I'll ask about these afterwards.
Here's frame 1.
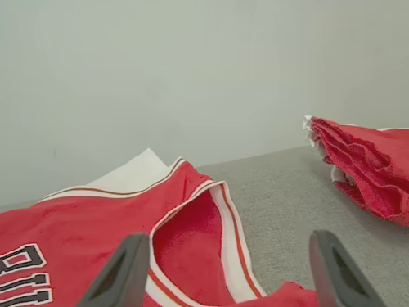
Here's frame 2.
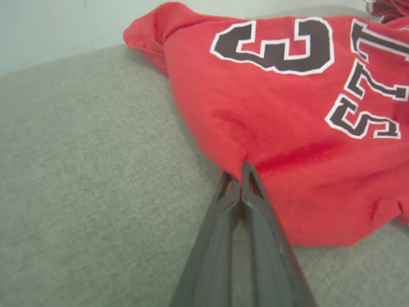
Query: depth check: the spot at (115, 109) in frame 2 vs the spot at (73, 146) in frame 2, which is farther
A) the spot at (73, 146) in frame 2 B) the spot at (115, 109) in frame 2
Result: B
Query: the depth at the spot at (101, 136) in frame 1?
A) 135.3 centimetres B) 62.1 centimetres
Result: B
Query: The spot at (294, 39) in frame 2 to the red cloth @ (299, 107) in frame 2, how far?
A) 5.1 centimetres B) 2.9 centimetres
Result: A
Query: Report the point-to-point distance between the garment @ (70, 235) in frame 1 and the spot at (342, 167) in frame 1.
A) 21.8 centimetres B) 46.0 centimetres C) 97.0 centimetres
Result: A
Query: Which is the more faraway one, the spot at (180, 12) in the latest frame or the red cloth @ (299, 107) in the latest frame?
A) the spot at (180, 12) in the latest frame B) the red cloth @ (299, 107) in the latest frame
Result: A
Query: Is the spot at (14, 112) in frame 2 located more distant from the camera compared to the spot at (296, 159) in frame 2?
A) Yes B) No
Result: A
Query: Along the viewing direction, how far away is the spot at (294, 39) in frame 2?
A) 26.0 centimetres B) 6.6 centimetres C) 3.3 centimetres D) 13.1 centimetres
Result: D
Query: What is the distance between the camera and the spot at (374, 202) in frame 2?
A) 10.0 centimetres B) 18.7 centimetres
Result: A
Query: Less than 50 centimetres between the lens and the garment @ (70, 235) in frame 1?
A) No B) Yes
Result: B
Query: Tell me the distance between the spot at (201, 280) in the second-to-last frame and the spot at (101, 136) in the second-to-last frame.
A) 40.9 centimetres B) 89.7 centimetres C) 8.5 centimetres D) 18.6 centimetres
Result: A
